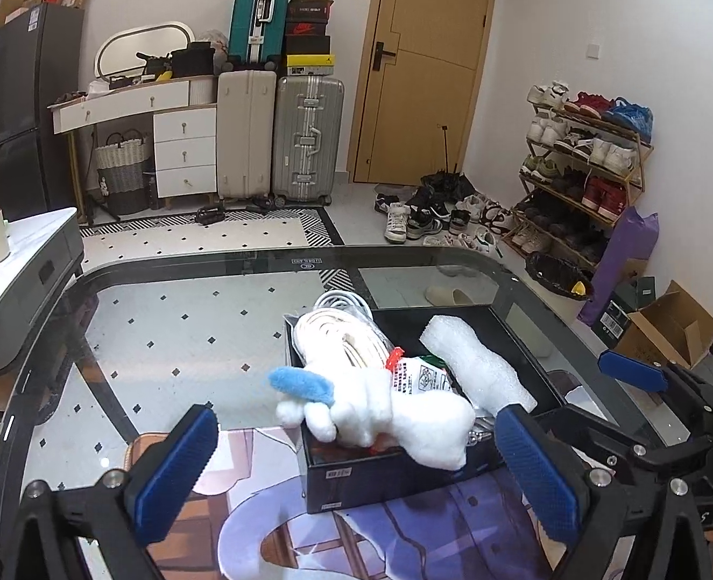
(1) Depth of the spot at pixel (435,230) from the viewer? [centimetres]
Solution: around 166.3cm
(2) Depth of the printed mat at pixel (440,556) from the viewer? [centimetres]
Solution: around 15.5cm
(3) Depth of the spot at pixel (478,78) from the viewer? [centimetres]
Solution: around 200.3cm
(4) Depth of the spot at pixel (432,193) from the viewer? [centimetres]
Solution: around 201.7cm
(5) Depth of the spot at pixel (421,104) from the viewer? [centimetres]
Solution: around 205.4cm
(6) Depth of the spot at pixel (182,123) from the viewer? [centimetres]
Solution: around 134.4cm
